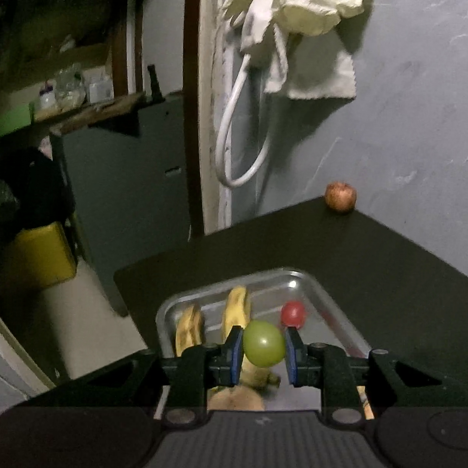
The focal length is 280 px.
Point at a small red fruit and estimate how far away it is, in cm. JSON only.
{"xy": [292, 313], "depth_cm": 31.2}
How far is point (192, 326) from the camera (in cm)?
28.0
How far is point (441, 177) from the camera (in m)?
0.404
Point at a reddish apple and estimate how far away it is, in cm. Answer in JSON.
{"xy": [340, 195], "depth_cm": 52.3}
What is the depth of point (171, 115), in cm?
90.8
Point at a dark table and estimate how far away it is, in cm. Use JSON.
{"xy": [395, 267], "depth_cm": 42.8}
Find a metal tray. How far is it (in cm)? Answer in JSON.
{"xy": [321, 294], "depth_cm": 35.0}
